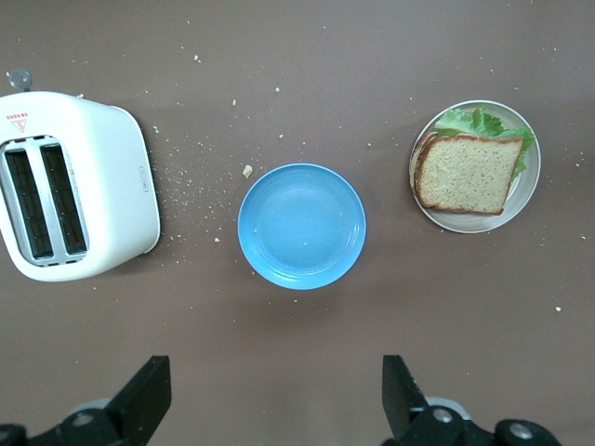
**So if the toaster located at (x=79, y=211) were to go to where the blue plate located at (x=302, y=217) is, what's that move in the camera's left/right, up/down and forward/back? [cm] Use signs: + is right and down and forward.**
[+26, +0, +16]

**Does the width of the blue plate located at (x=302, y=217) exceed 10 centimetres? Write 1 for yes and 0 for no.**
1

